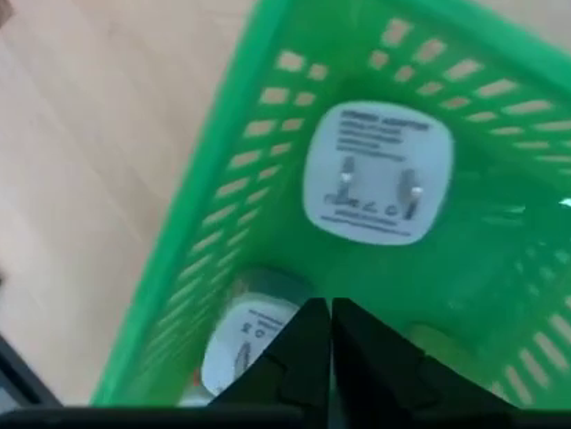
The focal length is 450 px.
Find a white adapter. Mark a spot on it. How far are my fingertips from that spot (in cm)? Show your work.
Where the fingertips would meet: at (328, 315), depth ≈ 10.9 cm
White adapter: at (379, 175), depth ≈ 9.1 cm
Ahead = object depth − fingertip depth = 9.1 − 10.9 = -1.8 cm
Right of the fingertips ≈ 0.9 cm
Down from the fingertips ≈ -3.1 cm
Straight-line distance = √(ahead² + right² + down²) = √((-1.8)² + 0.9² + (-3.1)²) = 3.7 cm
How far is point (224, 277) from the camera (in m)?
0.138
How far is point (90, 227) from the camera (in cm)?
15.3
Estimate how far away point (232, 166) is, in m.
0.088
